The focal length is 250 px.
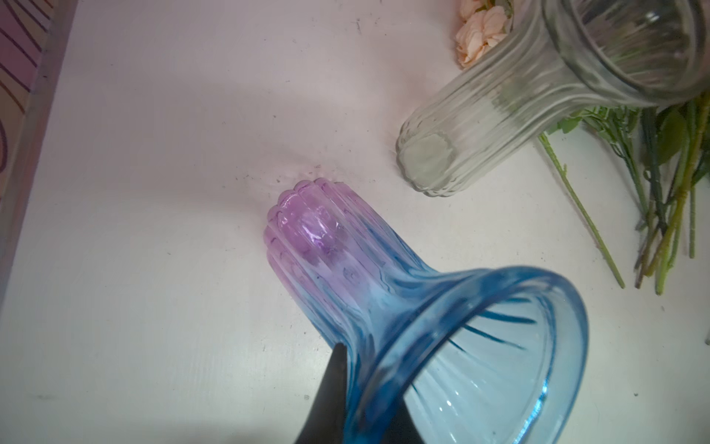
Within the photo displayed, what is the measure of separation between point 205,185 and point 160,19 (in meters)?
0.187

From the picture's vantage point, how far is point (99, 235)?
24.7cm

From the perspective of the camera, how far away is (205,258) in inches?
10.29

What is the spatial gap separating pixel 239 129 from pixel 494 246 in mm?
340

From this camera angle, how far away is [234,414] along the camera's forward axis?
0.250m

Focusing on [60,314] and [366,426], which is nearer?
[366,426]

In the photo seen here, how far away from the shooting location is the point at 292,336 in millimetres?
268

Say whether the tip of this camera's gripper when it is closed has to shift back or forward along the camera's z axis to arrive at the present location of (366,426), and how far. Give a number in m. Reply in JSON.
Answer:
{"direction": "back", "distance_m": 0.031}

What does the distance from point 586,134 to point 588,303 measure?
230 millimetres

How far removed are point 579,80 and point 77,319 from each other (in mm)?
418

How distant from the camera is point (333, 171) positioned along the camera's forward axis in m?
0.295

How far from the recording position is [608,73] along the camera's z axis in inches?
4.17

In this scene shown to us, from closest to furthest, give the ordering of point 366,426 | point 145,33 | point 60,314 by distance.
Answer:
1. point 366,426
2. point 60,314
3. point 145,33

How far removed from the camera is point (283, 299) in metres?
0.270

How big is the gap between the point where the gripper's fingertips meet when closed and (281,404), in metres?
0.224

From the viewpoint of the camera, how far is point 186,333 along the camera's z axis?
25.1cm

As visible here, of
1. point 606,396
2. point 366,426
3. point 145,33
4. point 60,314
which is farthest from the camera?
point 606,396

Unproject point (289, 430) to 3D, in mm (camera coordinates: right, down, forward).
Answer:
(-70, 206, 258)

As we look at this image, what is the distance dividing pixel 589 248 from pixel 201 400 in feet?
1.669

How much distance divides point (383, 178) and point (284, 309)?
7.13 inches

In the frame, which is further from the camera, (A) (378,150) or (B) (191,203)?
(A) (378,150)

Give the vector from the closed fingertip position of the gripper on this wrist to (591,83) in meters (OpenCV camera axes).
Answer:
(0.107, -0.108, 0.018)

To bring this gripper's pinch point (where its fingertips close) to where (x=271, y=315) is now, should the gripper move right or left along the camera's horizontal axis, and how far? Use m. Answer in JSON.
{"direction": "left", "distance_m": 0.091}

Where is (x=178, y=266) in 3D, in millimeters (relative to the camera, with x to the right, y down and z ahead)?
(-184, 46, 256)

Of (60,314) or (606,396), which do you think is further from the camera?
(606,396)

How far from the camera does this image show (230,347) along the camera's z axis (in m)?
0.256

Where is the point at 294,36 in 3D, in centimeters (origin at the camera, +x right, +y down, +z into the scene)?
(-7.6, -21.1, 30.6)
